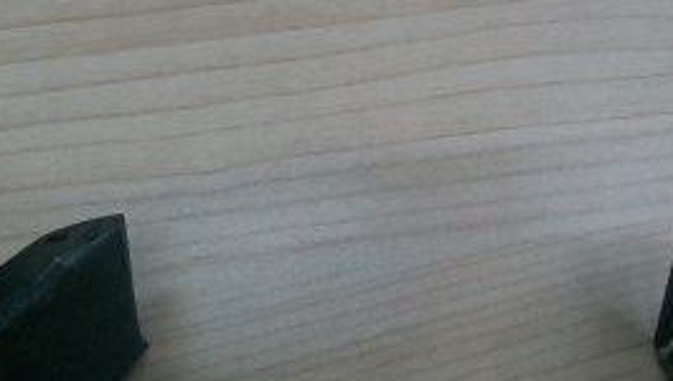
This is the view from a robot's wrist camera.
Please determine how far apart the spot at pixel (585, 41) and the spot at pixel (646, 265) are. In cm, please.
Answer: 5.5cm
Find the depth of the spot at pixel (209, 321). In cm, please.
Answer: 9.9cm
At what distance from the camera does the spot at pixel (245, 379) appear in cm?
Answer: 9.4cm
Depth of the spot at pixel (516, 346) from the viewer in cm?
Answer: 9.6cm
Camera-to-spot at pixel (646, 265) range in cm?
Answer: 10.3cm
Estimate the distance that separates the spot at pixel (39, 80) and the spot at pixel (245, 379). In cm, please.
Answer: 8.2cm
Which of the spot at pixel (585, 41) or the spot at pixel (486, 262) is the shorter distance from the camera?
Answer: the spot at pixel (486, 262)
